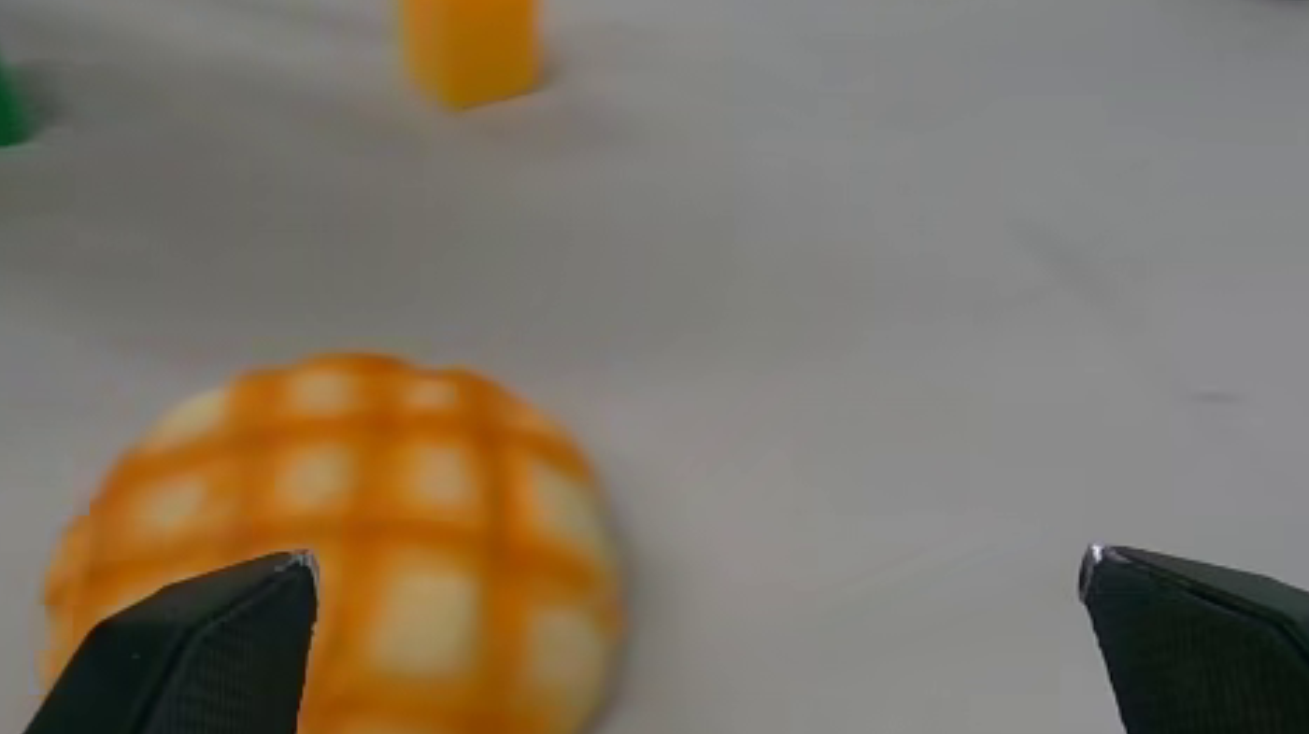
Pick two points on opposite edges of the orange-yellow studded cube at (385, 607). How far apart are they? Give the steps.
Actual size ≈ 8.9 cm
Edge pixels: (135, 445), (580, 733)
Apparent size = √((580 − 135)² + (733 − 445)²) = 530 px
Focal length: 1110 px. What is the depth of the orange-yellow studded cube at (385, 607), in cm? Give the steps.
Depth = focal length × actual size ÷ apparent size = 1110 × 8.9 ÷ 530 = 18.6 cm
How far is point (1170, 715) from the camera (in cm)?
8.7
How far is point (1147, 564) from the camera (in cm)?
9.2
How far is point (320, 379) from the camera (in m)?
0.193
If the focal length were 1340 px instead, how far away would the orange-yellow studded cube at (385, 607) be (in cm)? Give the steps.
Depth = focal length × actual size ÷ apparent size = 1340 × 8.9 ÷ 530 = 22.5 cm
